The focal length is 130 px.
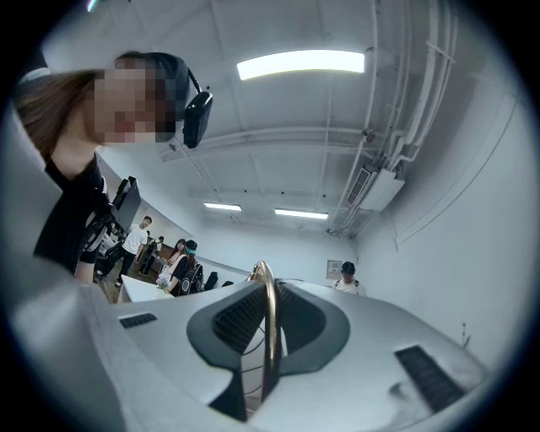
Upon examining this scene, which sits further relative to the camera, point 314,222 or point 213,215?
point 213,215

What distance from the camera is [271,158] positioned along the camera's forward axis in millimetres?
2347

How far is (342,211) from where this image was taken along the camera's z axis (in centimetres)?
287.6

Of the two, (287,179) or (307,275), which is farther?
(307,275)

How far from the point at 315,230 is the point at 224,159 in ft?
10.397

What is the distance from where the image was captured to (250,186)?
317.2cm

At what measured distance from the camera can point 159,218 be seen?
14.258 ft

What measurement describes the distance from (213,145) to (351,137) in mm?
2575

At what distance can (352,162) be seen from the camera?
6.456 ft

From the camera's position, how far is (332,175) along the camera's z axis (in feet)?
7.641

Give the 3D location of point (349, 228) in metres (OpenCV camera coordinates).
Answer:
(2.195, 0.382, 3.242)

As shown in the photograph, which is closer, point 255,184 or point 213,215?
point 255,184

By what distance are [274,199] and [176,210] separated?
3089 millimetres

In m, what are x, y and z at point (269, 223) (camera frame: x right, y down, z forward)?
(-0.066, 0.273, 4.056)

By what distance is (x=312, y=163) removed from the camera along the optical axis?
2.227 meters

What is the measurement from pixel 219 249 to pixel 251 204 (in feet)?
6.179

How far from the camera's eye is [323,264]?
3251 millimetres
